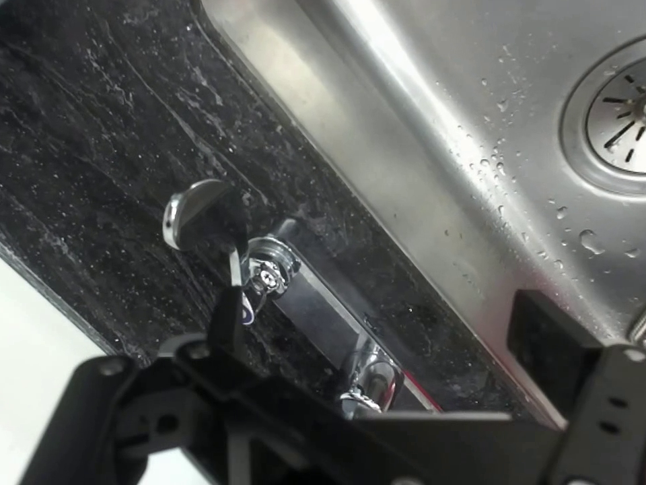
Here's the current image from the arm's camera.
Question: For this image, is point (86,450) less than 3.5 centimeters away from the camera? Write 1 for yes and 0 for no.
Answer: 0

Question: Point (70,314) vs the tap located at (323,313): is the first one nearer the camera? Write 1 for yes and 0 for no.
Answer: 1

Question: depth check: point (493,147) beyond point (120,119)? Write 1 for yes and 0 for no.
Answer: 1

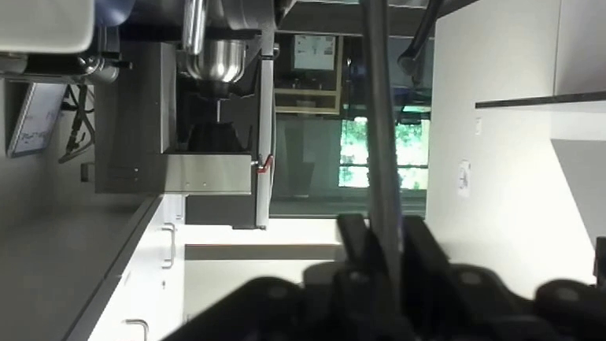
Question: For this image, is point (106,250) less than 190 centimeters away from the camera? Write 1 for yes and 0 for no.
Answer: 1

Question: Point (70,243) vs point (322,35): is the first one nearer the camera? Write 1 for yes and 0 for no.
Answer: 1

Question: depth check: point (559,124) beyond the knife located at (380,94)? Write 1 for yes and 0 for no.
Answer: 1

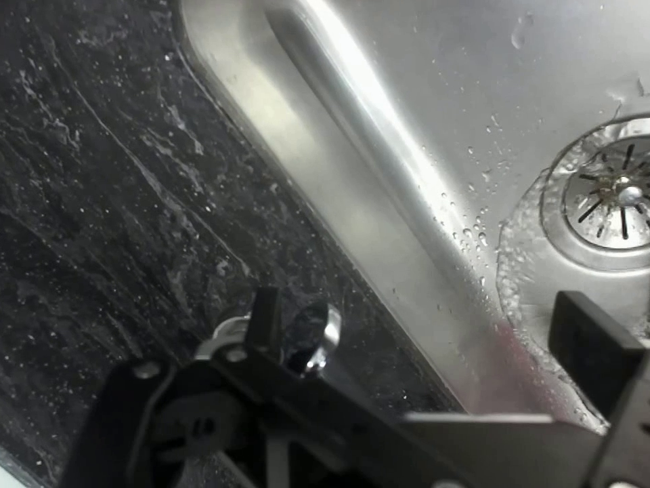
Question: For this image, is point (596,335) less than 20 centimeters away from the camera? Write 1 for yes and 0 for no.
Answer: 1

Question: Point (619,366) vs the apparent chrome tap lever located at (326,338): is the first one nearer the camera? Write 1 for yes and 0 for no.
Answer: 1

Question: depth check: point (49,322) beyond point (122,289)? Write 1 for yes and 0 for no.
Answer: 0

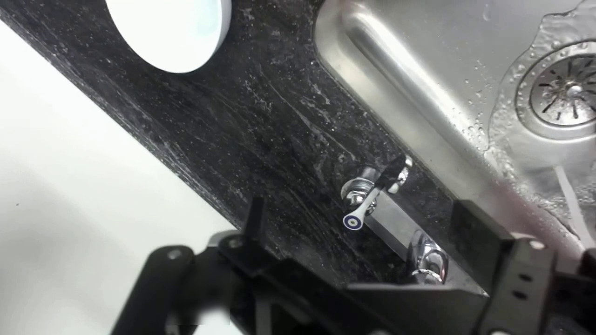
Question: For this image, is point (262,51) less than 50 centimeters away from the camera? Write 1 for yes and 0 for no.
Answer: 1

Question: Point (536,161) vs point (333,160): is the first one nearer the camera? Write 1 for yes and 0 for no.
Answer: 0

